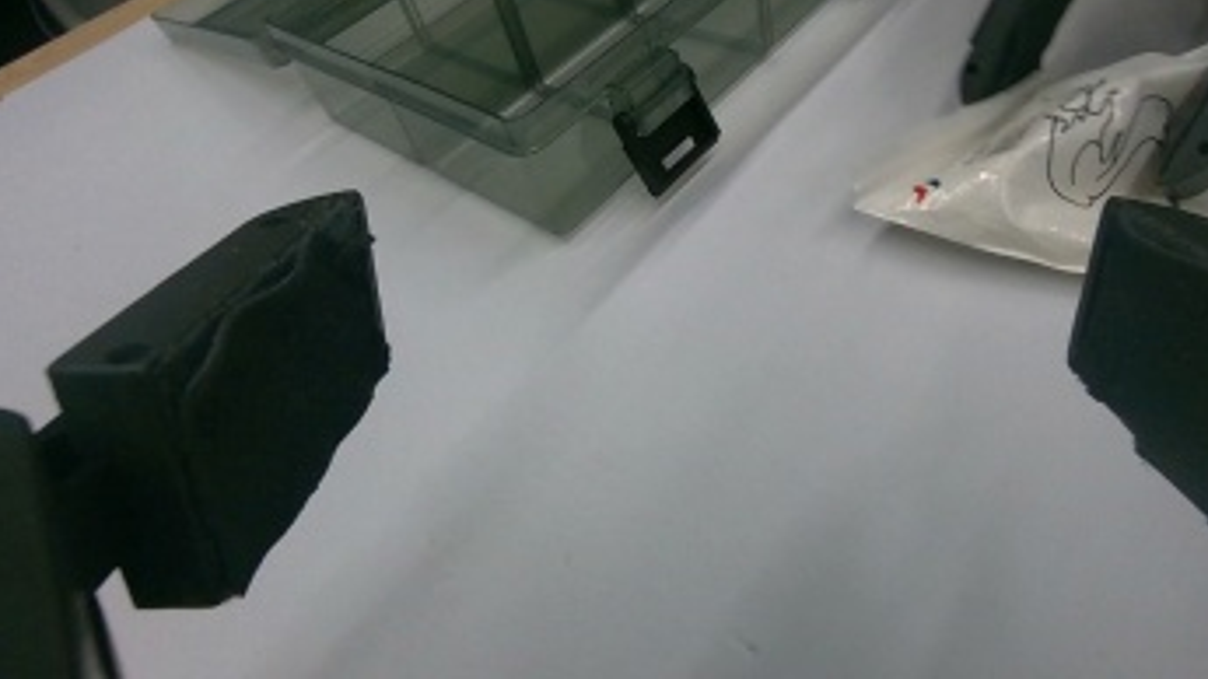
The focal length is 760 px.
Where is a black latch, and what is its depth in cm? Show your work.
Location: (663, 124)
Edge pixels: (637, 69), (688, 169)
Span in the image = √((688 - 637)² + (169 - 69)²) = 112 px
Actual span ≈ 3.1 cm
Depth = focal length × actual span / span in the image = 760 × 3.1 / 112 = 21.0 cm
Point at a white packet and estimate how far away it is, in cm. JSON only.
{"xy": [999, 180], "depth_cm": 17.2}
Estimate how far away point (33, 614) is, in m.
0.046
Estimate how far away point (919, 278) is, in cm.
17.6
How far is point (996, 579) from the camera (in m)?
0.129
